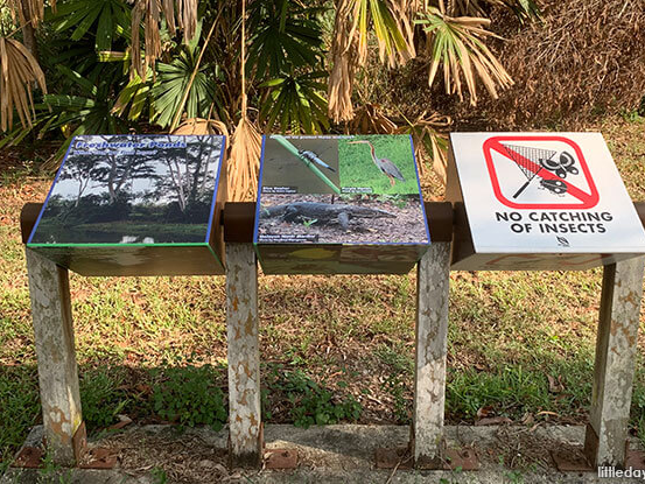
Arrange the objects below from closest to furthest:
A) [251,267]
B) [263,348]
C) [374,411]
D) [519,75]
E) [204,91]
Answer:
1. [251,267]
2. [374,411]
3. [263,348]
4. [204,91]
5. [519,75]

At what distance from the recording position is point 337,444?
2.54m

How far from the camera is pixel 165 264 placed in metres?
2.22

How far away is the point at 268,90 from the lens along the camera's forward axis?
482cm

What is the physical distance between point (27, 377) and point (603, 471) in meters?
2.39

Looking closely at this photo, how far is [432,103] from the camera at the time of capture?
6.69 metres

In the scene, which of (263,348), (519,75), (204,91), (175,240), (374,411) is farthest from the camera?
(519,75)

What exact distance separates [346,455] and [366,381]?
655 millimetres

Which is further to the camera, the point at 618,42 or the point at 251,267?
the point at 618,42

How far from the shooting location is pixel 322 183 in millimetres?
2168

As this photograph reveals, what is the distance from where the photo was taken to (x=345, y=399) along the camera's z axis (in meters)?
2.95

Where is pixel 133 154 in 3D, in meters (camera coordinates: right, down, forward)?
(-0.61, -0.28, 2.23)

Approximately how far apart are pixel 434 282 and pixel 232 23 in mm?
3343

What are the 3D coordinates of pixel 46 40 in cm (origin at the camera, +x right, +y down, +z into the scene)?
(-271, -198, 679)

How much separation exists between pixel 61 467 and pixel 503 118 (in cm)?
498

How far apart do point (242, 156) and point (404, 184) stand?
184 centimetres

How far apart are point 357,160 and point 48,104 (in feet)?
10.7

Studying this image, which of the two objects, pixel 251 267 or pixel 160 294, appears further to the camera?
pixel 160 294

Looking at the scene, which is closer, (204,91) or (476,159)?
(476,159)

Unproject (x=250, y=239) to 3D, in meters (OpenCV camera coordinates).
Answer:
(-0.23, -0.01, 2.20)

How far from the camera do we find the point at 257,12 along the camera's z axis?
192 inches

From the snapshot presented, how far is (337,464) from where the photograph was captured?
2.43 meters

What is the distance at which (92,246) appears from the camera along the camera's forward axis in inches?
74.8
